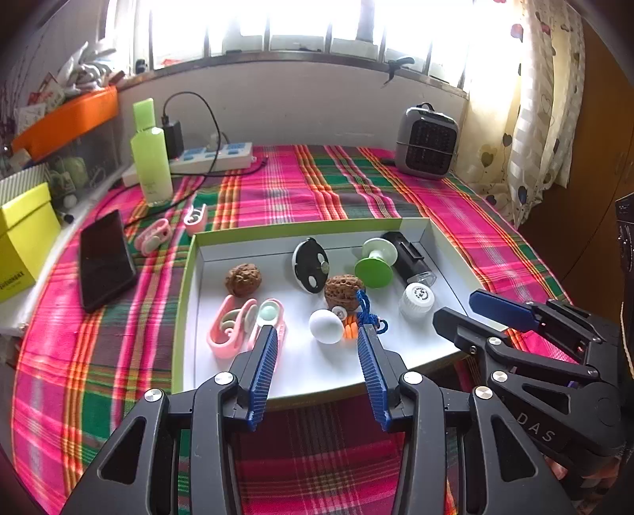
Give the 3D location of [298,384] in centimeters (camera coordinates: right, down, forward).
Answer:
(-1.2, 7.7, 14.9)

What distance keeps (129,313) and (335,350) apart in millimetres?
183

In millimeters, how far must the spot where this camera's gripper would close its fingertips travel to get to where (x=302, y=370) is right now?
44

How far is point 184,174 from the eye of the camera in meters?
0.326

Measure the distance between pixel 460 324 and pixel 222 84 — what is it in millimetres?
601

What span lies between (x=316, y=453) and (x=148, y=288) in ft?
0.653

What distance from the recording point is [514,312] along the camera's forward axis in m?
0.122

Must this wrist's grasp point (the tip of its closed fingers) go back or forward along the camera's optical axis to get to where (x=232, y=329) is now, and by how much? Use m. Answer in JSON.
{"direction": "forward", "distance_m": 0.024}

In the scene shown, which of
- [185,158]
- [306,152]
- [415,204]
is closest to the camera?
[415,204]

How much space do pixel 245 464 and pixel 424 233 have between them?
270mm

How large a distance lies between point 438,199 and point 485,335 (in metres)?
0.314

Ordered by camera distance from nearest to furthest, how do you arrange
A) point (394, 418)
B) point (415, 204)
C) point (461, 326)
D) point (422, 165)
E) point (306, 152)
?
1. point (394, 418)
2. point (461, 326)
3. point (415, 204)
4. point (422, 165)
5. point (306, 152)

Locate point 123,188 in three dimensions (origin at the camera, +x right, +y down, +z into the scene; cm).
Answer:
(-36.4, -15.2, 33.4)

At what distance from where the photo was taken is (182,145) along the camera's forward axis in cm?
36.3

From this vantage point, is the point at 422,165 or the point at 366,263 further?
the point at 422,165

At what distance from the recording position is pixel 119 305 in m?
0.173

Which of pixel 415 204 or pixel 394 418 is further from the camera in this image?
pixel 415 204

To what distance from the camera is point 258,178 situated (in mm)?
342

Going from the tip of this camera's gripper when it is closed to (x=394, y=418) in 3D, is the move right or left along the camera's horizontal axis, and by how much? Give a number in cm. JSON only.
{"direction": "right", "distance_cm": 2.5}

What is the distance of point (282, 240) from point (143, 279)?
0.482ft

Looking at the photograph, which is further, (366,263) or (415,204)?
(415,204)

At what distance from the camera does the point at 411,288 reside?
0.191 metres

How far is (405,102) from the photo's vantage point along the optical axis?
0.501 m

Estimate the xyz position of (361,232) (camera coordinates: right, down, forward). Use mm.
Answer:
(43, -36, 235)

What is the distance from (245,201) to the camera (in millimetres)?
295

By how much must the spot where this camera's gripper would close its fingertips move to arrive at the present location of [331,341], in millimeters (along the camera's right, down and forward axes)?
(10, 15, 34)

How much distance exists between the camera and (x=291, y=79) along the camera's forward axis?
16.82 inches
